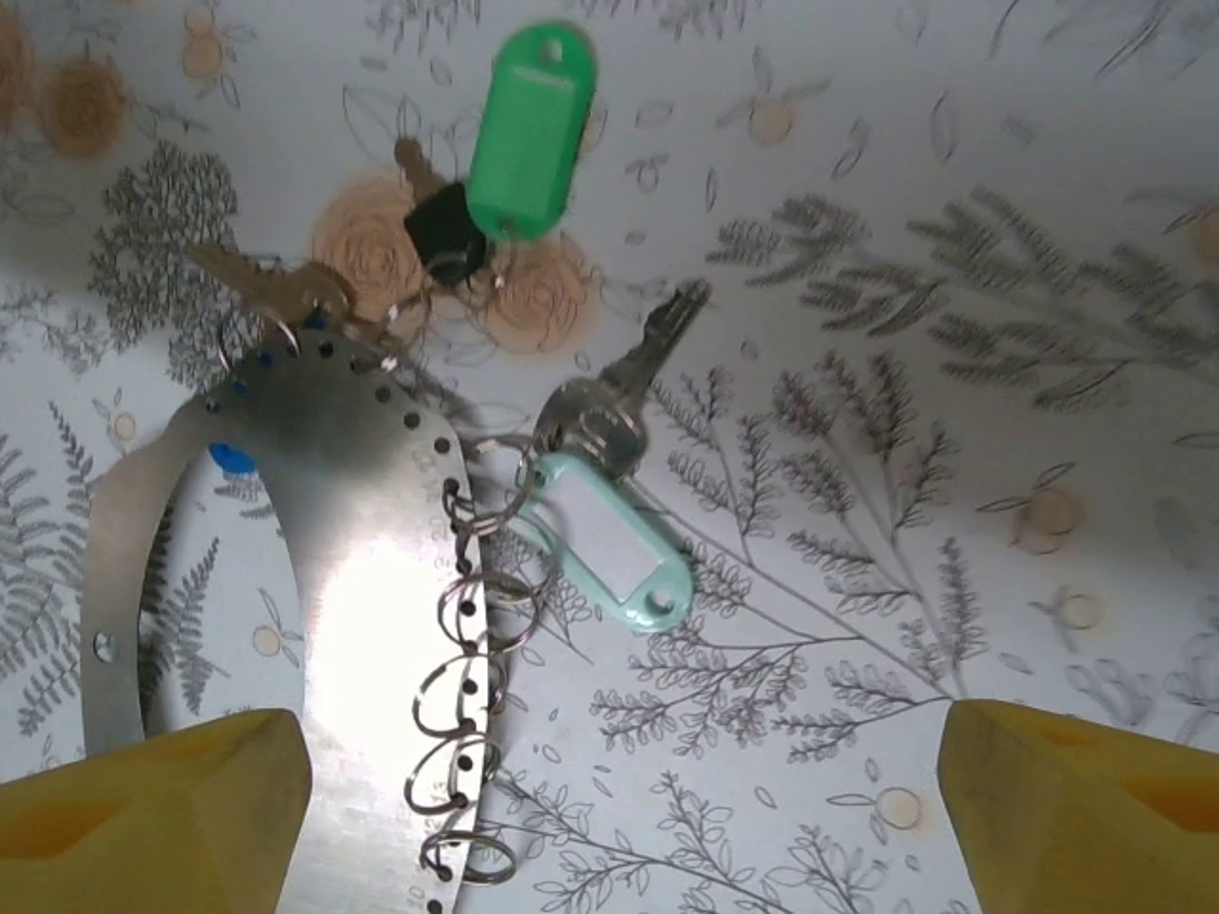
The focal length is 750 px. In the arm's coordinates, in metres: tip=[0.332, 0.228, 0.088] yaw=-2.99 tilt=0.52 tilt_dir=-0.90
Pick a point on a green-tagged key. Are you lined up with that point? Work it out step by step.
Green-tagged key: at (543, 77)
Where the gripper would land: (711, 617)
Offset right in the picture ≈ -0.034 m
Offset up in the picture ≈ 0.122 m
Picture right, in the arm's axes = (cos(yaw), sin(yaw)) = (cos(-2.99), sin(-2.99)) = (-0.989, -0.151)
Picture up, in the arm's axes = (-sin(yaw), cos(yaw)) = (0.151, -0.989)
Move = offset right × picture right + offset up × picture up = -0.034 × (-0.989, -0.151) + 0.122 × (0.151, -0.989) = (0.052, -0.116) m
Goal = tip + move = (0.332, 0.228) + (0.052, -0.116) = (0.384, 0.112) m
Distance to move = √(0.052² + (-0.116)²) = 0.127 m
Lined up (within 0.02 m)? 0.127 ≥ 0.02, so no
